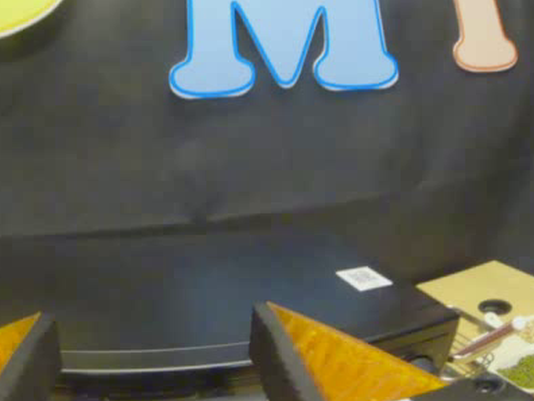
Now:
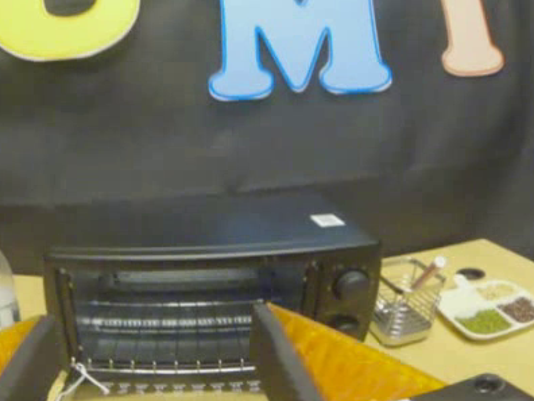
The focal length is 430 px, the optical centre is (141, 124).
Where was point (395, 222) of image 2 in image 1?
[405, 249]
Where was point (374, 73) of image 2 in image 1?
[378, 66]
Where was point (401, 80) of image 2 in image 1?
[408, 75]
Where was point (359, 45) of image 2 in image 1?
[360, 30]
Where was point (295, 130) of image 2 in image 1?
[282, 137]
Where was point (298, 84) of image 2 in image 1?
[286, 78]
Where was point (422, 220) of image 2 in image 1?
[432, 245]
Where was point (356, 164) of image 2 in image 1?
[358, 180]
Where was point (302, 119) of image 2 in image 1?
[290, 123]
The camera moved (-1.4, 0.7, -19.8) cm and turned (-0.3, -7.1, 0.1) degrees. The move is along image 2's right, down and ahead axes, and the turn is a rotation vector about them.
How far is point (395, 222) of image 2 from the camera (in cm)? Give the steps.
Same point in image 1: (405, 249)
Lens distortion: too large to triangulate
Depth by eye ~ 70.6 cm
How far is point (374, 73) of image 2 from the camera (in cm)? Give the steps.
Same point in image 1: (378, 66)
Lens distortion: too large to triangulate
Depth by eye ~ 71.8 cm
